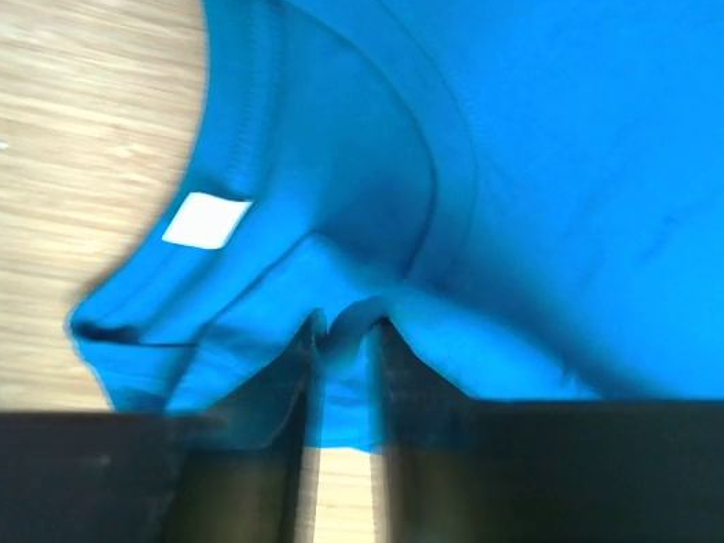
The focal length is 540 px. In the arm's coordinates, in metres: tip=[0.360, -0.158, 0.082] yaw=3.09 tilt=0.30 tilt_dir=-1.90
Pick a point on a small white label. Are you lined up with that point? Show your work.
Small white label: pixel (205, 222)
Spot straight below the gripper: (335, 213)
Offset right in the picture ≈ -0.049 m
Offset up in the picture ≈ -0.002 m
Picture right, in the arm's axes = (cos(yaw), sin(yaw)) = (cos(3.09), sin(3.09)) = (-0.999, 0.052)
Picture up, in the arm's axes = (-sin(yaw), cos(yaw)) = (-0.052, -0.999)
Move = offset right × picture right + offset up × picture up = -0.049 × (-0.999, 0.052) + (-0.002) × (-0.052, -0.999) = (0.049, -0.001) m
Target = tip + move = (0.360, -0.158) + (0.049, -0.001) = (0.409, -0.159) m
Distance to move = √(0.049² + (-0.001)²) = 0.049 m
Lined up (within 0.02 m)? 0.049 ≥ 0.02, so no
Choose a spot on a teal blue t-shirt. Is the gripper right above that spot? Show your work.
Teal blue t-shirt: pixel (514, 140)
Spot straight below the gripper: (335, 213)
Offset right in the picture ≈ 0.065 m
Offset up in the picture ≈ 0.027 m
Picture right, in the arm's axes = (cos(yaw), sin(yaw)) = (cos(3.09), sin(3.09)) = (-0.999, 0.052)
Picture up, in the arm's axes = (-sin(yaw), cos(yaw)) = (-0.052, -0.999)
Move = offset right × picture right + offset up × picture up = 0.065 × (-0.999, 0.052) + 0.027 × (-0.052, -0.999) = (-0.066, -0.024) m
Target = tip + move = (0.360, -0.158) + (-0.066, -0.024) = (0.294, -0.182) m
Distance to move = √((-0.066)² + (-0.024)²) = 0.070 m
Lined up (within 0.02 m)? 0.070 ≥ 0.02, so no
